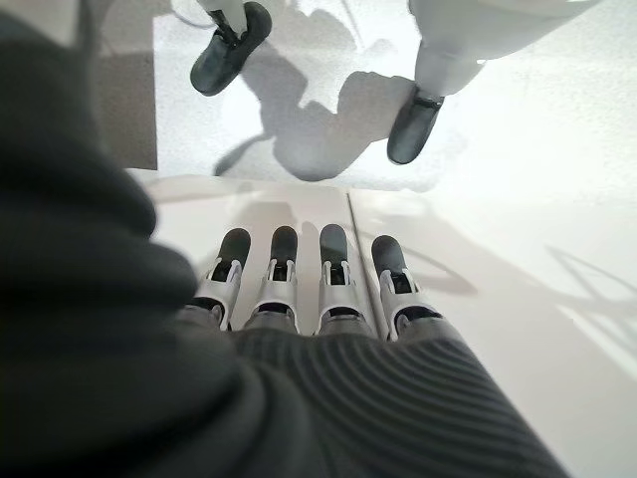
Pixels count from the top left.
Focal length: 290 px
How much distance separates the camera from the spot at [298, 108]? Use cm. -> around 56.4 centimeters
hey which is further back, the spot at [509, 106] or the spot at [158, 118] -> the spot at [158, 118]
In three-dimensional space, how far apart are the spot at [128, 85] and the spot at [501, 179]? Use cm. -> around 74.4 centimeters
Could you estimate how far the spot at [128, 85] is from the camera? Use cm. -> around 59.7 centimeters
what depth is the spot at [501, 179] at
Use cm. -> around 54.4 centimeters
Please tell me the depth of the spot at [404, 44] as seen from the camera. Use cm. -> around 50.9 centimeters
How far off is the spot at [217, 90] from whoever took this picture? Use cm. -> around 54.9 centimeters
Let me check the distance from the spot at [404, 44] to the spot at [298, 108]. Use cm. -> around 20.8 centimeters
